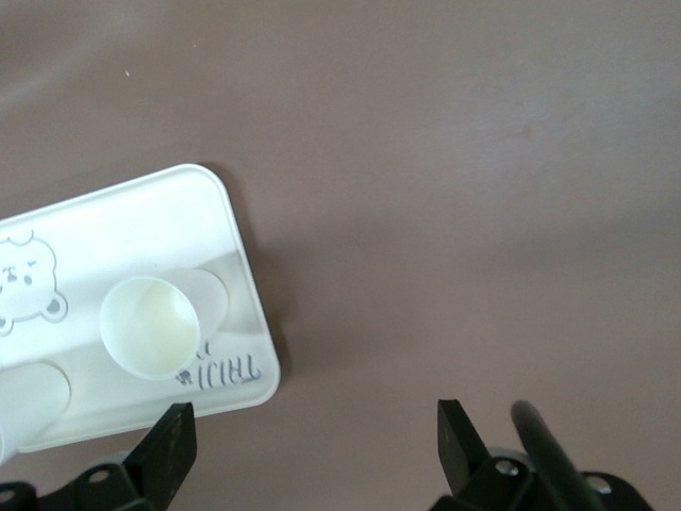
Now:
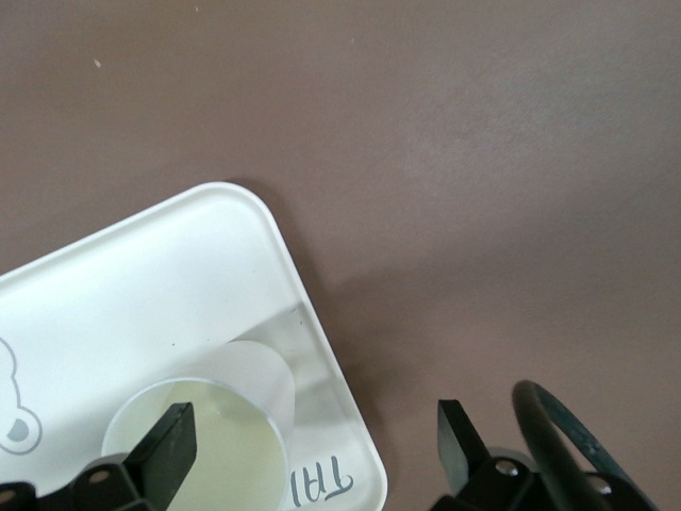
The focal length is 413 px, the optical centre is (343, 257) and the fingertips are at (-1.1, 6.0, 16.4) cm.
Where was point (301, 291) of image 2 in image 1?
[239, 244]
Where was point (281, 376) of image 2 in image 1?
[220, 296]
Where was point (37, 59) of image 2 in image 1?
[90, 66]
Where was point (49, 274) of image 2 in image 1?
[80, 208]
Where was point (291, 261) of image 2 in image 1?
[234, 223]
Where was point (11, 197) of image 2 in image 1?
[62, 155]
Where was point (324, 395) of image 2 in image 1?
[247, 314]
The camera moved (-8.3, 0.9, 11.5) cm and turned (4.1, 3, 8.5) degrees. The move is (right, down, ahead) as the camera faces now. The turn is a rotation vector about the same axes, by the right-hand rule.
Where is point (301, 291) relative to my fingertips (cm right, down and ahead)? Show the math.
In image 1: (239, 244)
Lens distortion: small
Without the rotation = (239, 244) rotated by (-4.1, -3, -8.5) degrees = (217, 291)
Shift in x = 217 − 301 = -84 px
Pixels from centre = 217 − 343 = -126 px
Depth = (focal length × move right − pixels from centre × move ahead) ÷ shift = (413 × (-8.3) − (-126) × 11.5) ÷ (-84) = (-3427.9 − (-1449)) ÷ (-84) = -1978.9 ÷ (-84) = 23.6 cm
Right of the camera = (x − centre x) × depth ÷ focal length = (301 − 343) × 23.6 ÷ 413 = -2.4 cm
Down from the camera = (y − centre y) × depth ÷ focal length = (291 − 257) × 23.6 ÷ 413 = 1.9 cm
From the fingertips = (right, down, depth) − fingertips = (-2.4, 1.9, 23.6) − (-1.1, 6.0, 16.4) = (-1.3, -4.1, 7.2) cm
Between the fingers? no
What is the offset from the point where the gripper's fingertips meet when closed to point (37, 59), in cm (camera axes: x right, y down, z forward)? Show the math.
In image 1: (90, 66)
Lens distortion: small
Without the rotation = (90, 66) rotated by (-4.1, -3, -8.5) degrees = (43, 136)
Shift in y = 136 − 59 = 77 px
Pixels from centre = 136 − 257 = -121 px
Depth = (focal length × move down − pixels from centre × move ahead) ÷ shift = (413 × 0.9 − (-121) × 11.5) ÷ 77 = (371.7 − (-1391.5)) ÷ 77 = 1763.2 ÷ 77 = 22.9 cm
Right of the camera ≈ -17.1 cm
Down from the camera ≈ -11.1 cm
From the fingertips = (right, down, depth) − fingertips = (-17.1, -11.1, 22.9) − (-1.1, 6.0, 16.4) = (-16.0, -17.1, 6.5) cm
Between the fingers? no
